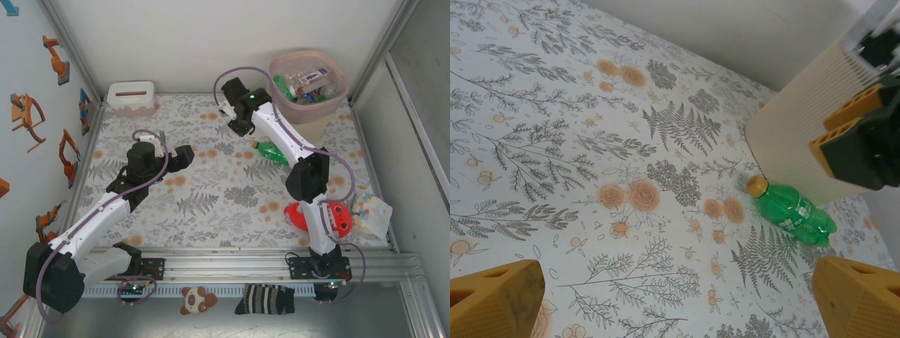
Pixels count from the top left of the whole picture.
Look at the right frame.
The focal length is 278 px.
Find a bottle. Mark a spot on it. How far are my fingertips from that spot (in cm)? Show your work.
Where the fingertips would meet: at (677, 272), depth ≈ 9.3 cm
Bottle: at (791, 214), depth ≈ 39.8 cm
Forward = object depth - fingertip depth = 39.8 - 9.3 = 30.5 cm
Right of the fingertips ≈ 17.1 cm
Down from the fingertips ≈ 3.1 cm
Total distance = sqrt(forward^2 + right^2 + down^2) = sqrt(30.5^2 + 17.1^2 + 3.1^2) = 35.1 cm
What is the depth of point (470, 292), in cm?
7.1
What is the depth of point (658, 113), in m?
0.415
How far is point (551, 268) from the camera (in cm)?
24.6
